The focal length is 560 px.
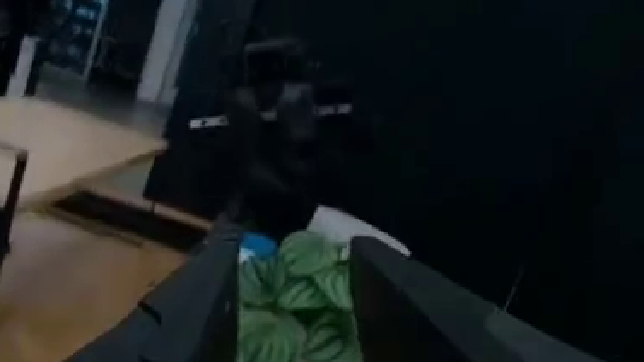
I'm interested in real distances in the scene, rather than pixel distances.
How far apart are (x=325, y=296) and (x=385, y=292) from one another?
405mm

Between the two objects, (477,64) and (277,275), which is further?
(477,64)

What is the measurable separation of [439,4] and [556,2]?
0.20 m

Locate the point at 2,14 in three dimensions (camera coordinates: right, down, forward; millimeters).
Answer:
(-1780, -931, 2827)

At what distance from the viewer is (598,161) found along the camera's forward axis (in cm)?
104.8

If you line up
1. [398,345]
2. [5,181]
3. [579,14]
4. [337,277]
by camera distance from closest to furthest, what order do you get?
[398,345], [5,181], [337,277], [579,14]

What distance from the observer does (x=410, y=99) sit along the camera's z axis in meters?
1.09

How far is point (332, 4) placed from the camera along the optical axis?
1108 millimetres

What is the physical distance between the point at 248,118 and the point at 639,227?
2.565ft

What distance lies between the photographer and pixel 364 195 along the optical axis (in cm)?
111.1

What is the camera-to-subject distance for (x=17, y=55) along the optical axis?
2.91 metres

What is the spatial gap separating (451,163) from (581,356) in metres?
1.04

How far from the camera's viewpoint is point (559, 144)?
3.466ft

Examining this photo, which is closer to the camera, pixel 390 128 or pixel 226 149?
pixel 226 149

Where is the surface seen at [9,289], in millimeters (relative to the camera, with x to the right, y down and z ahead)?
(-304, 107, 503)

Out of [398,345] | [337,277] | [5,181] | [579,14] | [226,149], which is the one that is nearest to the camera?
[398,345]

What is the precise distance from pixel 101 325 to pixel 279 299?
6.92 inches

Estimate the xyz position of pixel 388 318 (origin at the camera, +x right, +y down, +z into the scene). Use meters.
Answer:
(0.010, 0.021, 0.087)

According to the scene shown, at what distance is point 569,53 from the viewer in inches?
41.19

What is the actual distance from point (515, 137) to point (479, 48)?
0.18m

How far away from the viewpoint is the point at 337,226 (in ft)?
2.34

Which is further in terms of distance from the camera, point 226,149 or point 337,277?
point 226,149

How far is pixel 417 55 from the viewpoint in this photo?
42.81 inches
